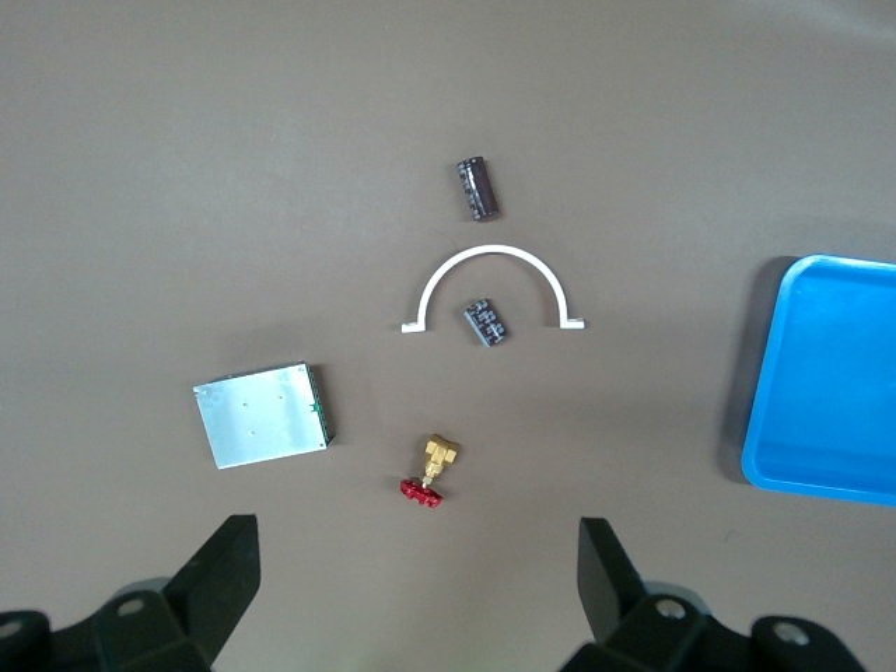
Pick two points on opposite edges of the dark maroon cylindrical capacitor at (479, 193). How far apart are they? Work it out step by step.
Real size ≈ 6.2 cm
Edge pixels: (469, 158), (486, 217)
Size in the image = sqrt((486 - 469)^2 + (217 - 158)^2) = 61 px
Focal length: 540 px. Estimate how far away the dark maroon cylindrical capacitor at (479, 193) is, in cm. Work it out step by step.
Distance = focal length * real size / size in the image = 540 * 6.2 / 61 = 54.9 cm
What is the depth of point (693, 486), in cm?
63.8
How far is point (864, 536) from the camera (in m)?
0.64
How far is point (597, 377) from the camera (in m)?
0.62
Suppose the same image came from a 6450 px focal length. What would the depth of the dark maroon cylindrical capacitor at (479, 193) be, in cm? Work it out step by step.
Distance = focal length * real size / size in the image = 6450 * 6.2 / 61 = 655.6 cm
